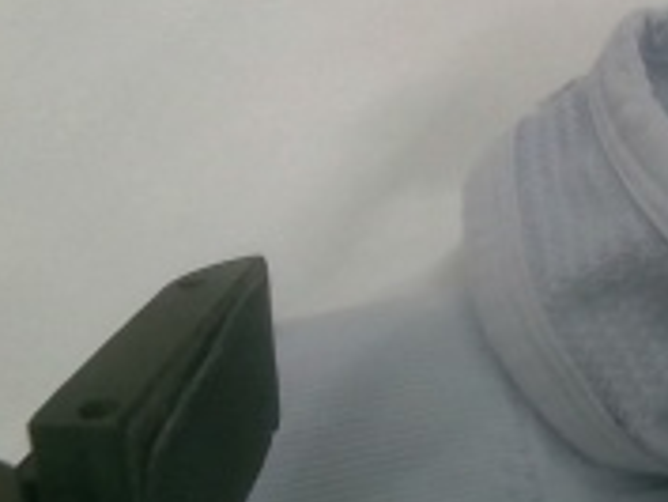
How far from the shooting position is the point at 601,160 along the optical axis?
135 mm

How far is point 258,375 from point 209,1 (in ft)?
0.496

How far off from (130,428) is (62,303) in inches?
4.49

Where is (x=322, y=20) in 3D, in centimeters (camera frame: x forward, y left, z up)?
(22.4, 0.2, 6.2)

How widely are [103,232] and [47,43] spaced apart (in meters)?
0.054

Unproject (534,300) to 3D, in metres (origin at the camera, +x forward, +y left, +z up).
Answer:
(0.136, -0.034, -0.008)

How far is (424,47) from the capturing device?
0.225m

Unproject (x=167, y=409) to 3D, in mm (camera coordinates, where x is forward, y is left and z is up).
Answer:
(74, 14, -14)

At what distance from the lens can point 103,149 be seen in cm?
19.6

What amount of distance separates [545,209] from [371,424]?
0.166 ft

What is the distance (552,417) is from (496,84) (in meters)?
0.110

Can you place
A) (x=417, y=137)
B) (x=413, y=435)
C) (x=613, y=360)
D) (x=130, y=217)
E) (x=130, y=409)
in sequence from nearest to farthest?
(x=130, y=409) < (x=613, y=360) < (x=413, y=435) < (x=130, y=217) < (x=417, y=137)

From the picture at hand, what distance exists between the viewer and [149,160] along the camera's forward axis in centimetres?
19.6

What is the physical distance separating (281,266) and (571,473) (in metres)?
0.079

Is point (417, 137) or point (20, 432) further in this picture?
point (417, 137)

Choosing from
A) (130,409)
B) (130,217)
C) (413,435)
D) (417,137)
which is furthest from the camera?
(417,137)

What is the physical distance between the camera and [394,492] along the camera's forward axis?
5.62 inches

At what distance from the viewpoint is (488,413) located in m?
0.152

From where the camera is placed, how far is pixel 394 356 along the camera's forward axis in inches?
6.33

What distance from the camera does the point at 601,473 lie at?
144mm

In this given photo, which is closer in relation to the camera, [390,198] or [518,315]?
[518,315]

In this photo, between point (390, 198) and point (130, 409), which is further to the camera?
point (390, 198)

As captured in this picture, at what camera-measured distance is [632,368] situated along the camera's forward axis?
12.7cm
